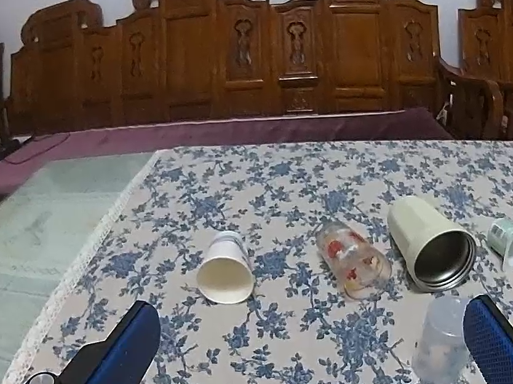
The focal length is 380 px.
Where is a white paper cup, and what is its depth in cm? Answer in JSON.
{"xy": [226, 281], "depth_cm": 44.5}
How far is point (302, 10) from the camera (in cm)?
142.4
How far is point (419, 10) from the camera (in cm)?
141.4
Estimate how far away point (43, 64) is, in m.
1.452
